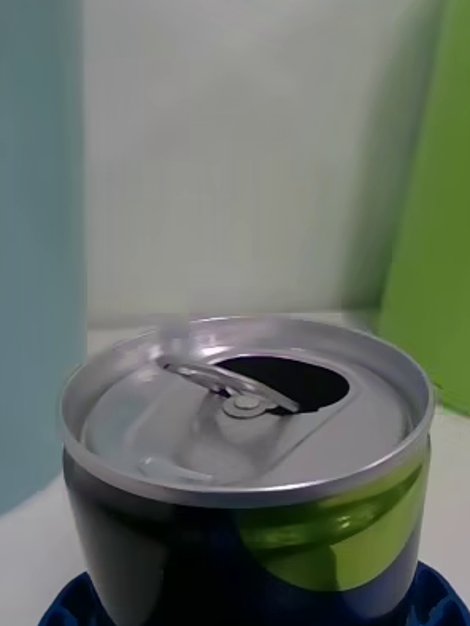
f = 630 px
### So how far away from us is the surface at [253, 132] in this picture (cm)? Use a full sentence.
The camera's distance to the surface at [253, 132] comes out to 35.6 centimeters.

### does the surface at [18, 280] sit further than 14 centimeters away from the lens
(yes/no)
yes

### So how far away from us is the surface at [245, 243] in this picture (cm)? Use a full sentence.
The surface at [245, 243] sits 38.8 centimeters from the camera.

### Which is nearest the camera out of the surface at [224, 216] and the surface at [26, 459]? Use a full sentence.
From the camera's viewpoint, the closer of the surface at [224, 216] and the surface at [26, 459] is the surface at [26, 459].

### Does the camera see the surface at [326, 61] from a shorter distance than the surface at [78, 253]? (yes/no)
no

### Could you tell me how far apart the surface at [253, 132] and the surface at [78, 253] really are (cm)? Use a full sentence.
As the crow flies, the surface at [253, 132] to the surface at [78, 253] is 15.2 centimeters.

